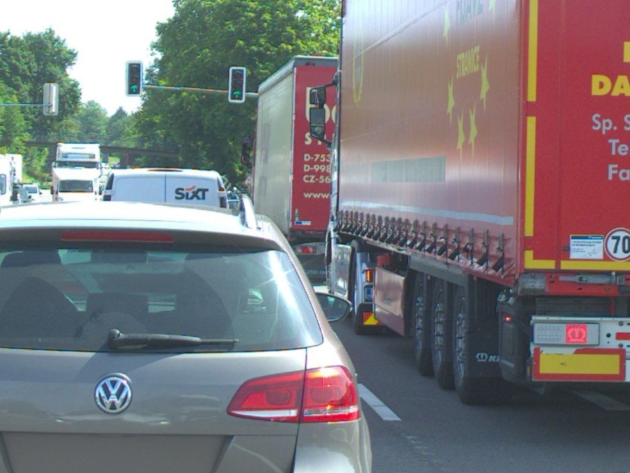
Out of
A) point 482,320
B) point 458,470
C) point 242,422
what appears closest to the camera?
point 242,422

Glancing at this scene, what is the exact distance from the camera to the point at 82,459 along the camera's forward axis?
6.67 meters

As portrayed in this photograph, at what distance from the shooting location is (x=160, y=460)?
664 cm

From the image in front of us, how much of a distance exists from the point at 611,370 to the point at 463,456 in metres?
1.03

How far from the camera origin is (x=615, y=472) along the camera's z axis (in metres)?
12.5

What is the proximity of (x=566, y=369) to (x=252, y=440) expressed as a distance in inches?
265

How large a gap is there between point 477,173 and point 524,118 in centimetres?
251

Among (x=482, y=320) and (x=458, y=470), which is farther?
(x=482, y=320)

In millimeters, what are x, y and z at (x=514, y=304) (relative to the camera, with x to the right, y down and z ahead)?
(1393, 474, 15426)

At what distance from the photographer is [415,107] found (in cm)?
2035

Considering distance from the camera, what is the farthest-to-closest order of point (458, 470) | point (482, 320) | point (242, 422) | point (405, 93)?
point (405, 93) → point (482, 320) → point (458, 470) → point (242, 422)

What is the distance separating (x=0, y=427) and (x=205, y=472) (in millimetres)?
633

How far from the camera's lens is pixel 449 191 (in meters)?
17.6

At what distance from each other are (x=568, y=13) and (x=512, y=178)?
173 cm

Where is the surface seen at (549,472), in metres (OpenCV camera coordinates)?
(1.33, 1.33, 12.57)

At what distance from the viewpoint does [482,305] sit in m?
16.2

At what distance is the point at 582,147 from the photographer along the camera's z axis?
511 inches

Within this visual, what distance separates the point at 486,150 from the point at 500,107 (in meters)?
0.39

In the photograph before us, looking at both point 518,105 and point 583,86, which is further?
point 518,105

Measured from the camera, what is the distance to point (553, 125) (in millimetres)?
12967

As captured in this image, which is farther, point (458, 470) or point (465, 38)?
point (465, 38)

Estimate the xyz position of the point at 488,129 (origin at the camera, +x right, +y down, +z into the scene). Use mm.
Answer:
(1202, -740, 15268)

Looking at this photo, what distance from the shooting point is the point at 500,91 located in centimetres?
1470
